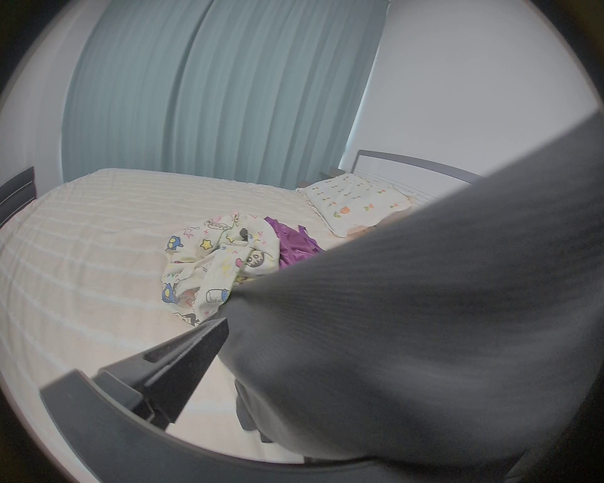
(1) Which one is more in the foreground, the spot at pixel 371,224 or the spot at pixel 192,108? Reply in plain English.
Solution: the spot at pixel 371,224
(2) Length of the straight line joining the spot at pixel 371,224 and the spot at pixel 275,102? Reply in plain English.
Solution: About 127.8 centimeters apart.
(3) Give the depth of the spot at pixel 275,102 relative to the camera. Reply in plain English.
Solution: 110.3 centimeters from the camera.
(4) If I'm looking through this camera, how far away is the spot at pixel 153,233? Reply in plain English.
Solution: About 36.1 centimeters from the camera.
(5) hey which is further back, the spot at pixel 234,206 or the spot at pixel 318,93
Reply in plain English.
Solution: The spot at pixel 318,93 sits farther back.
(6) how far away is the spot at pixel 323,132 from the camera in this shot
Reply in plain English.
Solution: Somewhere near 133.6 centimeters.
